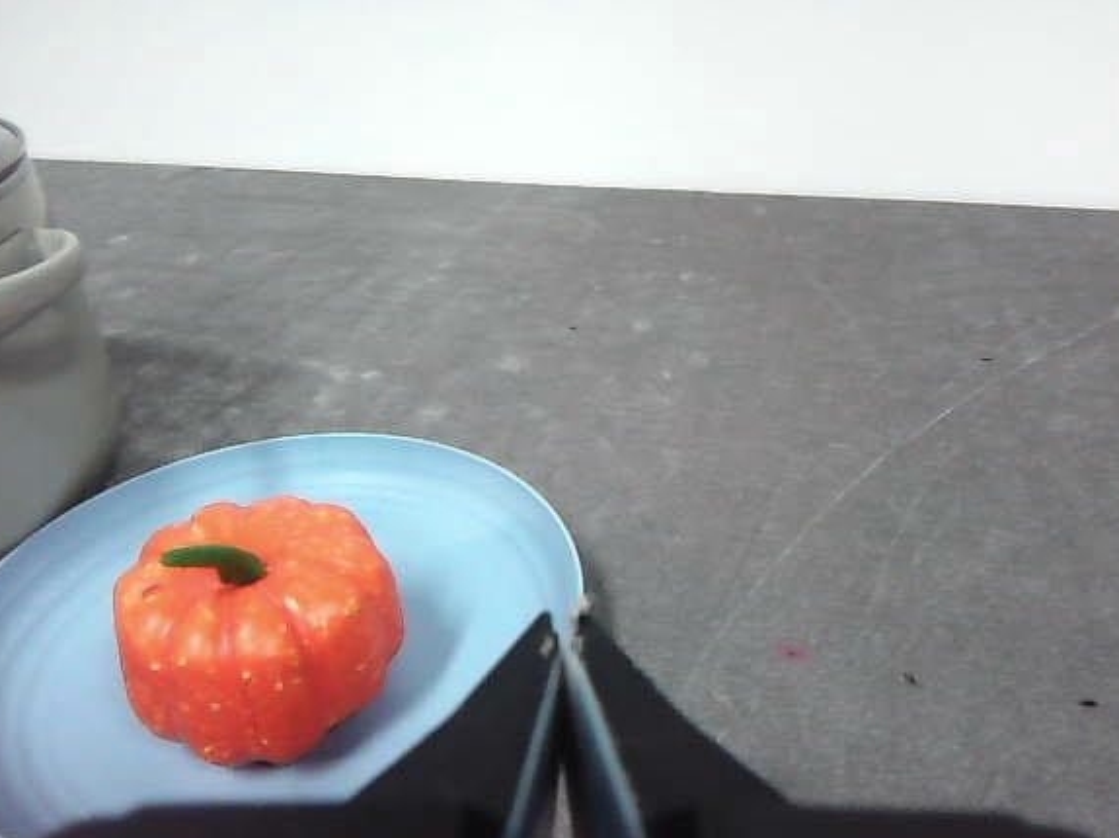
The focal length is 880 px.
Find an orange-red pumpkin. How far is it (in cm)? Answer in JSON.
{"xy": [258, 628], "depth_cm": 23.2}
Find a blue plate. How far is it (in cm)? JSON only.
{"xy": [451, 515], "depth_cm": 34.7}
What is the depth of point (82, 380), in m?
0.328
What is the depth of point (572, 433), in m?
0.414
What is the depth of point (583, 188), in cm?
75.0
